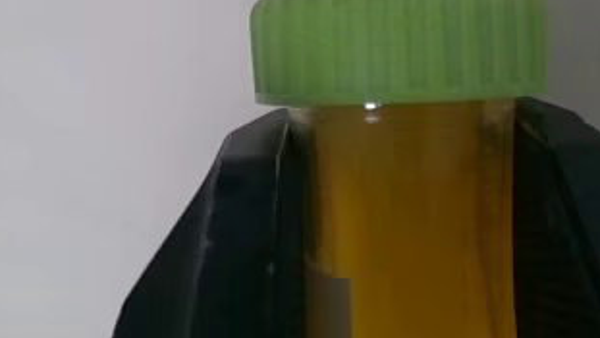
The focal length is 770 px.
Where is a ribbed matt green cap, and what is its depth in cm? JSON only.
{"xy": [411, 41], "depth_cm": 7.6}
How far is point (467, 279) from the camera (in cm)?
8.2
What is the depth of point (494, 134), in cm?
8.4
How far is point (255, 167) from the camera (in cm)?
7.8
